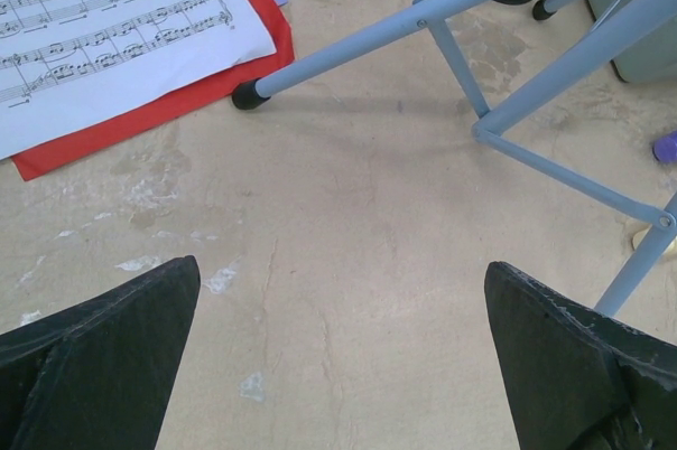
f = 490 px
If you stood in front of the camera facing into its lens, which hand would be on the side of the red folder: left or right?
A: left
B: right
=> B
For a grab at the centre of this view, which way should the robot correct to get the red folder, right or left?
A: left
B: right
=> A
If you read the image row by row starting at the bottom edge, which of the printed sheet music page or the red folder comes up first?
A: the red folder
B: the printed sheet music page
=> A
Would shifting the gripper to the right, as the camera sees it, shrink its sideways misalignment with the printed sheet music page?
A: yes
B: no
=> B
Which way should the camera turn, right or left, for the printed sheet music page to still be visible after whatever is at the centre of the current view has left the frame?
A: left
B: right
=> A
